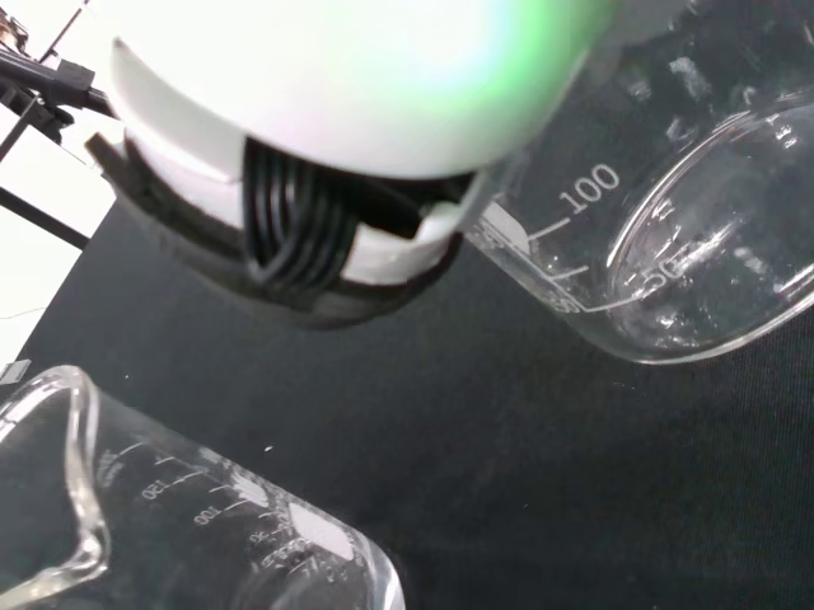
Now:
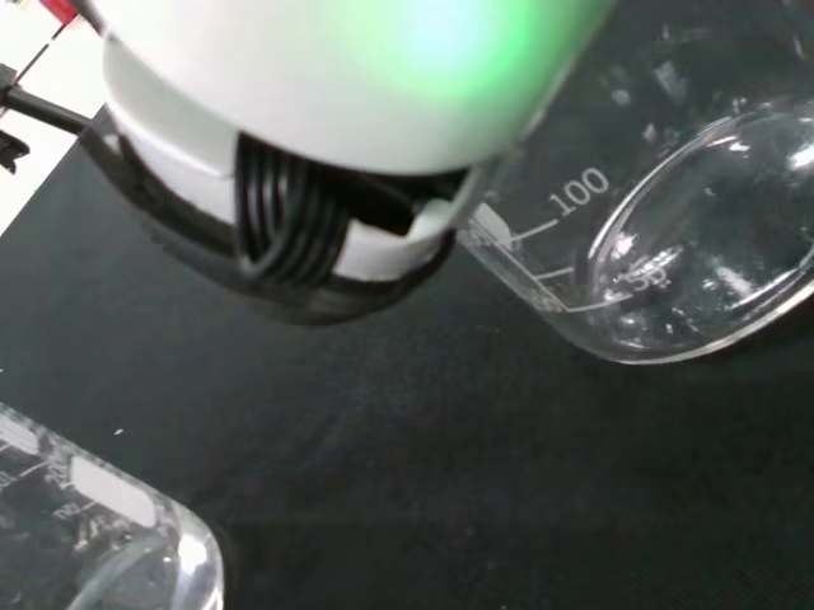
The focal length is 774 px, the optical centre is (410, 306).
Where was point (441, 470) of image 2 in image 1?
[598, 517]
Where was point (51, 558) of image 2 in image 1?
[286, 594]
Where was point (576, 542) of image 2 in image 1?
[732, 592]
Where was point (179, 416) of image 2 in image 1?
[327, 439]
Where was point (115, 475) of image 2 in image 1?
[315, 514]
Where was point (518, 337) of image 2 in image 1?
[657, 398]
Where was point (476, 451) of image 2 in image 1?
[629, 503]
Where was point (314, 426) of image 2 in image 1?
[466, 463]
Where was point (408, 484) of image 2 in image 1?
[567, 527]
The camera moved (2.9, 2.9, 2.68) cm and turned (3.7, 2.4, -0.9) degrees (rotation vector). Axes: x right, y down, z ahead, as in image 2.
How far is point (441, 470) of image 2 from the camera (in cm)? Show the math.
In image 1: (598, 517)
Lens distortion: small
With the camera's turn undone = (598, 517) rotated by (-3.7, -2.4, 0.9) degrees = (564, 572)
Parallax in x = 564 - 441 = 123 px
Pixels from centre = 564 - 410 = 154 px
Depth = (focal length · move right - pixels from centre · move ahead) / parallax = (774 · 2.9 - 154 · 2.68) / 123 = (2244.6 - 412.72) / 123 = 1831.88 / 123 = 14.9 cm
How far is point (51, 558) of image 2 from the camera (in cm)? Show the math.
In image 1: (286, 594)
Lens distortion: small
With the camera's turn undone = (286, 594) rotated by (-3.7, -2.4, 0.9) degrees = (244, 653)
Parallax in x = 244 - 51 = 193 px
Pixels from centre = 244 - 410 = -166 px
Depth = (focal length · move right - pixels from centre · move ahead) / parallax = (774 · 2.9 - (-166) · 2.68) / 193 = (2244.6 - (-444.88)) / 193 = 2689.48 / 193 = 13.9 cm
